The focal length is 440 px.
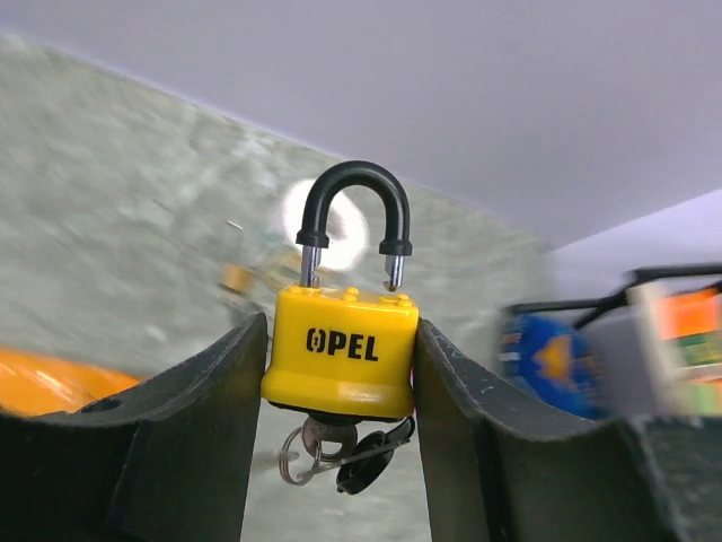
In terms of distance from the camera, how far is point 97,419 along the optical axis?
63 millimetres

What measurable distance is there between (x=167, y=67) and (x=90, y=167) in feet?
0.454

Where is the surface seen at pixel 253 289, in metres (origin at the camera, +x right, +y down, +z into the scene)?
(-0.116, 0.017, 0.485)

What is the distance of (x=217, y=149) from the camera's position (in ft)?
1.682

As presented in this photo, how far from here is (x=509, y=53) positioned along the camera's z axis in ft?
1.570

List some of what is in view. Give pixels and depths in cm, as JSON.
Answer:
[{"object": "yellow padlock", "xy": [341, 359], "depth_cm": 12.7}, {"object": "key", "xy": [328, 434], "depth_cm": 13.7}, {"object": "black shackle", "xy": [352, 208], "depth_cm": 48.5}]

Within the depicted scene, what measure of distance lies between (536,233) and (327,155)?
0.528 metres

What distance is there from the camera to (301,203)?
44.1 cm

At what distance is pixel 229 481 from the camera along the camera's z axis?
106 millimetres

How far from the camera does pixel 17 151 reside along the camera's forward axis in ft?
1.250

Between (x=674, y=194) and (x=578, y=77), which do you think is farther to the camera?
(x=674, y=194)

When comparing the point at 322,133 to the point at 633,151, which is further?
the point at 633,151

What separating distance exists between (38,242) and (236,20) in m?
0.269

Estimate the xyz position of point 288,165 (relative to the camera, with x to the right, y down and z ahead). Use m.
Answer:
(-0.093, -0.141, 0.575)

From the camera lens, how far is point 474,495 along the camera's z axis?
0.235 ft

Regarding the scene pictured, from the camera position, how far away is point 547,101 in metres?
0.557

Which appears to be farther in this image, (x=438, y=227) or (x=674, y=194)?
(x=674, y=194)

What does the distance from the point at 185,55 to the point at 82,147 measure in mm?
139
